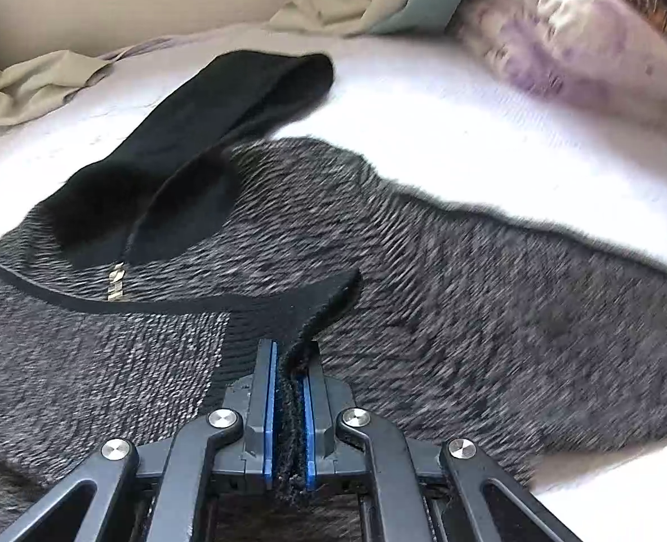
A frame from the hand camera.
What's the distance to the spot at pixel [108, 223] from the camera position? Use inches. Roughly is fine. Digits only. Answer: 10
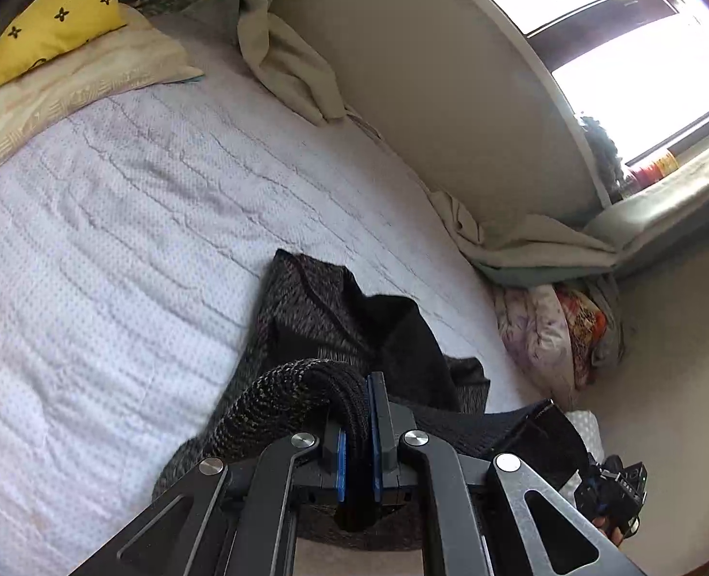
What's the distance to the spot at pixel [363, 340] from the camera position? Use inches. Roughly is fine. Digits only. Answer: 15
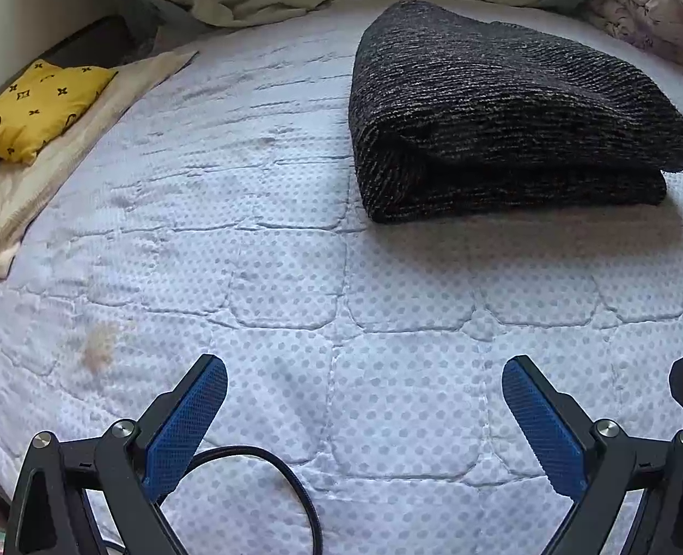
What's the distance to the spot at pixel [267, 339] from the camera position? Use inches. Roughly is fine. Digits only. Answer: 7
